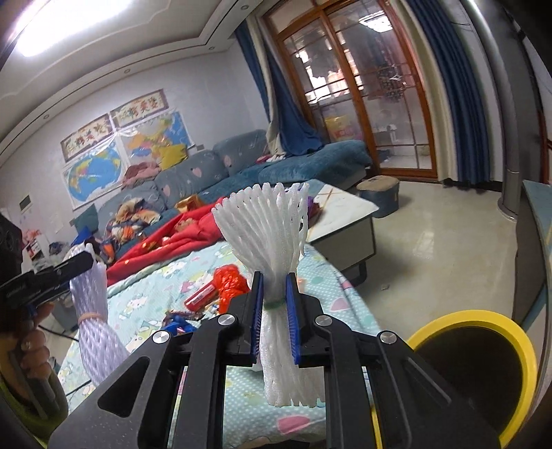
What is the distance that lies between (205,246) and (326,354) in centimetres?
64.0

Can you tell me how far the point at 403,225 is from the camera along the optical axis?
50.40 inches

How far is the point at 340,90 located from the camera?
2.047 meters

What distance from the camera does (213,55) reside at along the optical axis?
104.64 inches

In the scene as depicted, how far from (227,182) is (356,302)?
231.4cm

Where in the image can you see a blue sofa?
[241, 169]

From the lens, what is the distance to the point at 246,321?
7.8cm

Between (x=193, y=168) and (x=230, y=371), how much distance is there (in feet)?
8.992

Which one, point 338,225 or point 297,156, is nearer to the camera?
point 338,225

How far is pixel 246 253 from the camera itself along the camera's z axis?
121mm

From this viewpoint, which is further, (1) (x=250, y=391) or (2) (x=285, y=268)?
(1) (x=250, y=391)

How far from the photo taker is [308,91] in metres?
2.385

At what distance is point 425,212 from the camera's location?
129.2cm

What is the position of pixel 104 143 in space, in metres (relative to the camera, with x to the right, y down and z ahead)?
(-2.376, -1.162, 2.056)

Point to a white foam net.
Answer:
[272,238]

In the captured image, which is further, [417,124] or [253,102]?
[253,102]

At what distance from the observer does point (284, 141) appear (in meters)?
2.438

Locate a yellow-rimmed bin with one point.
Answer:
(476, 318)

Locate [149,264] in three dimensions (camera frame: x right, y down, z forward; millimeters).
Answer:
(-434, 128, 633)

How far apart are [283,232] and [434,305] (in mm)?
969
